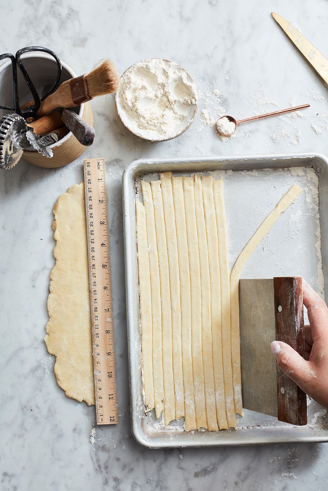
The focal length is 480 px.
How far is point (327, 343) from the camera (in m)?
0.487
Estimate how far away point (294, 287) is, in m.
0.461
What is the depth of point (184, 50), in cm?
58.1
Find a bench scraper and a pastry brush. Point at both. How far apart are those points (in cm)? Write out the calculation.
Bench scraper: pixel (257, 338), depth ≈ 52.1 cm
Pastry brush: pixel (82, 89), depth ≈ 45.1 cm
Offset across the image ≈ 30.6 cm
Depth offset = 52.1 − 45.1 = 7.0 cm
Straight-line distance = √(offset across the image² + depth offset²) = √(30.6² + 7.0²) = 31.4 cm
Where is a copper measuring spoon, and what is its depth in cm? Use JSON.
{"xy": [257, 117], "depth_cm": 57.1}
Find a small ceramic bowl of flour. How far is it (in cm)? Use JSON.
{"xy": [156, 99], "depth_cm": 54.5}
